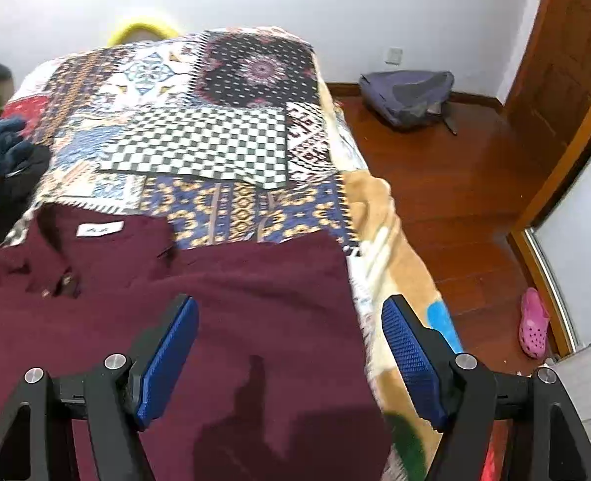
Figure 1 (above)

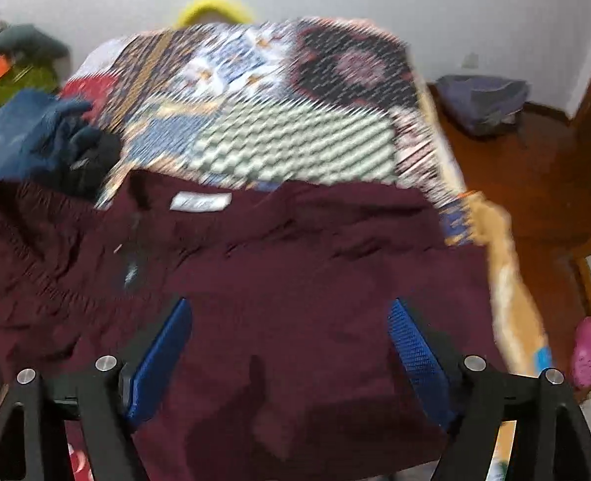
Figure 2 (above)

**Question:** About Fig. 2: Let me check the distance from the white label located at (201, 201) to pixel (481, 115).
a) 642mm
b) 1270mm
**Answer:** b)

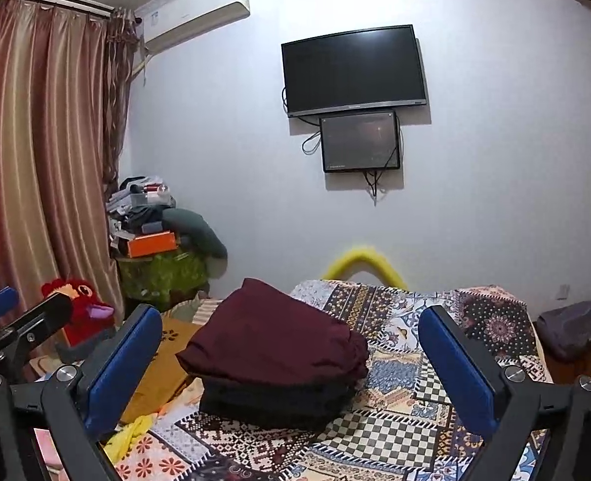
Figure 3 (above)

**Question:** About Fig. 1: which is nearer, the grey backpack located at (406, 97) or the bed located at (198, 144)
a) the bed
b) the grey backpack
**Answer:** a)

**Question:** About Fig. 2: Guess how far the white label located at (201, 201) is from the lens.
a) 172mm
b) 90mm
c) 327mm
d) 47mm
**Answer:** c)

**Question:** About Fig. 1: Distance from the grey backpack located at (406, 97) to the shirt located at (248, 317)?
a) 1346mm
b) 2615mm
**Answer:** a)

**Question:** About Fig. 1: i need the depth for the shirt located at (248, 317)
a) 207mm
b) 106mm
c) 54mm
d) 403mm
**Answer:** a)

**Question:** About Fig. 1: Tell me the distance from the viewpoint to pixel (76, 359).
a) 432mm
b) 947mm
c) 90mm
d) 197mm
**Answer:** d)

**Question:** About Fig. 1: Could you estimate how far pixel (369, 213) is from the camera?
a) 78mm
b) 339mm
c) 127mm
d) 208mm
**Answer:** b)

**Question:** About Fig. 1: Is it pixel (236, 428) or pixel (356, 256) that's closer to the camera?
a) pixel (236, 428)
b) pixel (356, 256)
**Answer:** a)

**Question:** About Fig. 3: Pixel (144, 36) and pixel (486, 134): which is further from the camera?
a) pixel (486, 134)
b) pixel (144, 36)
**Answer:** b)

